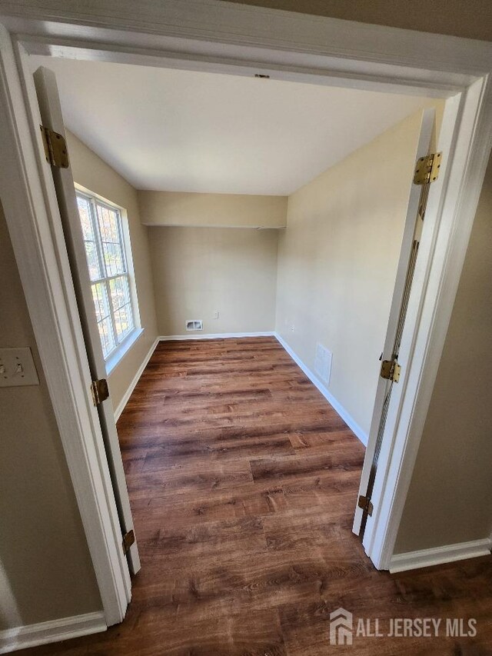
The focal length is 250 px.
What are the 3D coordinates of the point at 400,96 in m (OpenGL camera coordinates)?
(0.83, 1.24, -1.33)

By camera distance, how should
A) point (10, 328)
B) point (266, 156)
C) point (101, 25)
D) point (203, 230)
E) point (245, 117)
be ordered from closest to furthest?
point (101, 25) < point (10, 328) < point (245, 117) < point (266, 156) < point (203, 230)

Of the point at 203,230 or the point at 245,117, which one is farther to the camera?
the point at 203,230

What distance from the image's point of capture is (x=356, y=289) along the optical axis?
2.13m

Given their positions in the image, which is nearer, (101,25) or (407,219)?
(101,25)

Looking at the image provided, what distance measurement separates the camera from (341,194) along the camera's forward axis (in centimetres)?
229

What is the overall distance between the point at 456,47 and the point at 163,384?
10.5 ft

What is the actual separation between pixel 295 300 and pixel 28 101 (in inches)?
127

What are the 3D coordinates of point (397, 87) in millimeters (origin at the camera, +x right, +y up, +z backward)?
(459, 732, -751)

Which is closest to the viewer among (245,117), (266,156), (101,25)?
(101,25)

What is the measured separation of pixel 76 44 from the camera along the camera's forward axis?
61 cm

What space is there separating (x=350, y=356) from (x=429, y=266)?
1516 millimetres

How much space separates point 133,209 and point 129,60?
9.48 ft

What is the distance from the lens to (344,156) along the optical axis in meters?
2.19

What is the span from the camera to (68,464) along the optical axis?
0.85 meters

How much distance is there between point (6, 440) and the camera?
801 millimetres

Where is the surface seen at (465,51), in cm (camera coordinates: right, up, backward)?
(60, 76, -67)

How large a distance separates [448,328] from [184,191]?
3540 mm

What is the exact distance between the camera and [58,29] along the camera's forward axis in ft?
1.88

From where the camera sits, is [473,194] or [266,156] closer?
[473,194]

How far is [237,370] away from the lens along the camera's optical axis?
3393 millimetres

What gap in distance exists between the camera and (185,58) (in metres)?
0.65

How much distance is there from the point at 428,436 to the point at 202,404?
6.70ft
